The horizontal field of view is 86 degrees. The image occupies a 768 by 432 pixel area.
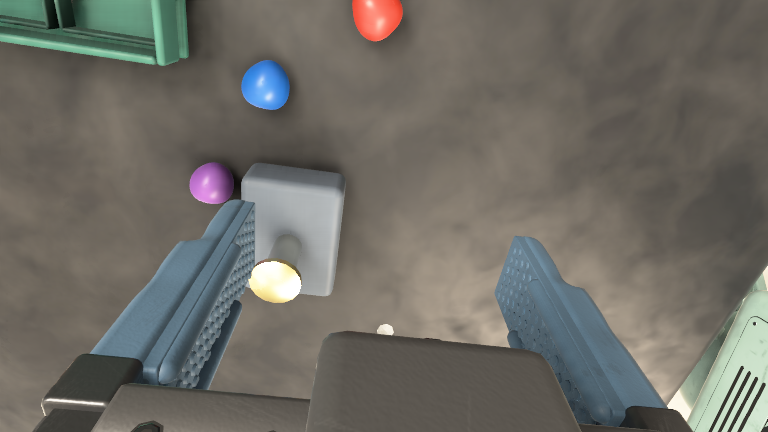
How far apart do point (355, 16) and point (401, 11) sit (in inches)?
0.86

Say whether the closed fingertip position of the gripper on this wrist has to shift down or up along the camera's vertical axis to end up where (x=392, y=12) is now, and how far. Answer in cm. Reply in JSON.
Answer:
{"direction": "up", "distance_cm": 10.6}

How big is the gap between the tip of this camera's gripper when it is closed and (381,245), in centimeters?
11.6

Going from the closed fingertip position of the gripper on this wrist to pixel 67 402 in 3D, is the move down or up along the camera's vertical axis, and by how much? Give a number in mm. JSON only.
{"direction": "down", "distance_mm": 19}

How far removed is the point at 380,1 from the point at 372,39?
0.018 meters

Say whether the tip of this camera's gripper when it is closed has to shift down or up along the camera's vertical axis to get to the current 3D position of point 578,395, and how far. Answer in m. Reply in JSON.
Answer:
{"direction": "down", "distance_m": 0.031}

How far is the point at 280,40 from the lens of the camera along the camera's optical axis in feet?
0.699

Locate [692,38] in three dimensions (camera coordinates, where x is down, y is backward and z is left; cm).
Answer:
(-9.2, -21.4, -16.0)

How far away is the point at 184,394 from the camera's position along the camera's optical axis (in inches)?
2.63

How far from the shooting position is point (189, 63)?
218mm

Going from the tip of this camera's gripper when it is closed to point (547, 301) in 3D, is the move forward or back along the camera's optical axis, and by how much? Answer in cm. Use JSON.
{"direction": "back", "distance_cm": 3.6}

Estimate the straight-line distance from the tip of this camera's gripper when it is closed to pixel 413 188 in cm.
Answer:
10.2

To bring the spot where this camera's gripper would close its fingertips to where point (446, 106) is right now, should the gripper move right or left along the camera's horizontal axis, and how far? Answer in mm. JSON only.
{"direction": "right", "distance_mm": 35}

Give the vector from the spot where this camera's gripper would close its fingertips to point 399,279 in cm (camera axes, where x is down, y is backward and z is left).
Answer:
(3.1, -12.9, -1.1)

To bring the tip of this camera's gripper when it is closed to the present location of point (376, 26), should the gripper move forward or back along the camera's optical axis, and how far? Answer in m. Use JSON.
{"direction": "forward", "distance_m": 0.033}

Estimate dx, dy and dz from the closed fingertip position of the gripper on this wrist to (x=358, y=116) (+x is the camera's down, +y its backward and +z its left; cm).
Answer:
(-6.9, -7.5, 1.4)

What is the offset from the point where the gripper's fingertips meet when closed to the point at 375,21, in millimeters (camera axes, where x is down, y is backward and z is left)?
(-102, -31, 3)

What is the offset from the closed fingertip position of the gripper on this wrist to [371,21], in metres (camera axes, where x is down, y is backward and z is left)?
(-0.102, -0.032, 0.005)

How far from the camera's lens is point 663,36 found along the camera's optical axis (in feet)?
0.702

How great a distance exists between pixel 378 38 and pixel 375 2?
1.7cm
